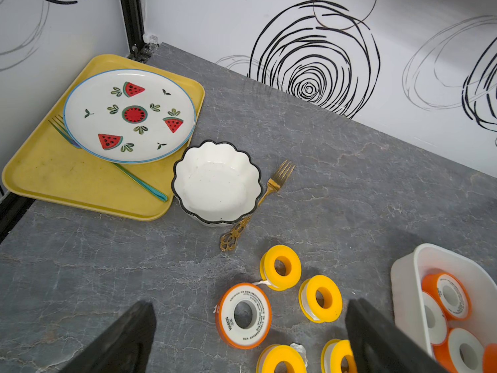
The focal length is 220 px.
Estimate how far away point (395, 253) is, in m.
0.424
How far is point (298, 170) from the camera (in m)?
0.460
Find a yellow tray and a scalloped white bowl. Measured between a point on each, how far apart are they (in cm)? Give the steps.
Yellow tray: at (71, 181), depth ≈ 32.7 cm
Scalloped white bowl: at (215, 185), depth ≈ 38.0 cm
Gap across the image ≈ 20.4 cm
Depth gap = 38.0 - 32.7 = 5.3 cm
Distance = √(gap across the image² + depth gap²) = √(20.4² + 5.3²) = 21.1 cm
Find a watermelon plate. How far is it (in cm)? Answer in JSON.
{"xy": [130, 116], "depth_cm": 39.9}
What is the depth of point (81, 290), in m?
0.273
